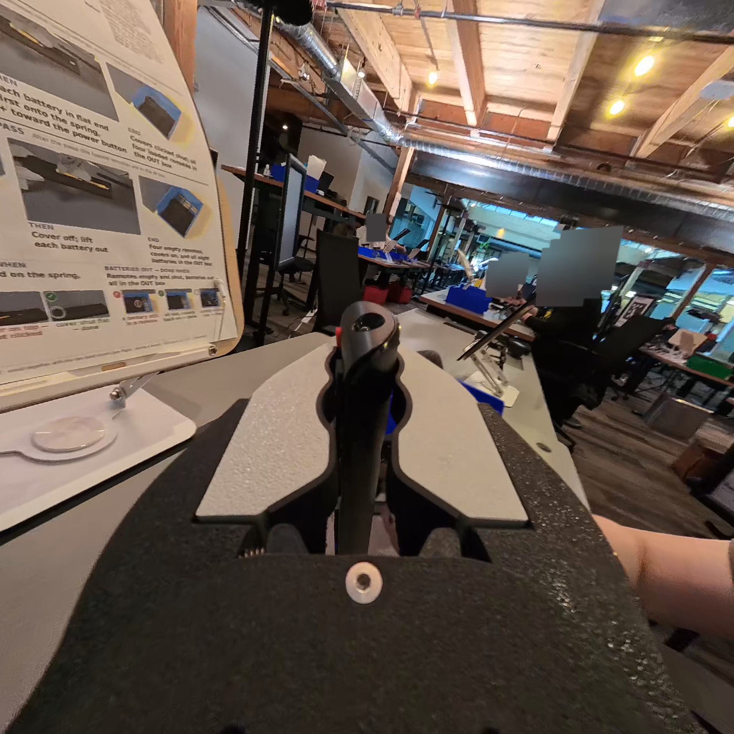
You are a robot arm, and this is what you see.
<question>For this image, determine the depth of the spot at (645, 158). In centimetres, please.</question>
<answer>441</answer>
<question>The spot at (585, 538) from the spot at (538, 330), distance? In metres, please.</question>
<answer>2.20</answer>
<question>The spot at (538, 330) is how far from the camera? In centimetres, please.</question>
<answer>197</answer>
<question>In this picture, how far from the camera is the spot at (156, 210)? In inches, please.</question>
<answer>13</answer>
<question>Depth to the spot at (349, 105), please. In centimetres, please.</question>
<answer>460</answer>
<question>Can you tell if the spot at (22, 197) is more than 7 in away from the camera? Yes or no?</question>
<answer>Yes</answer>
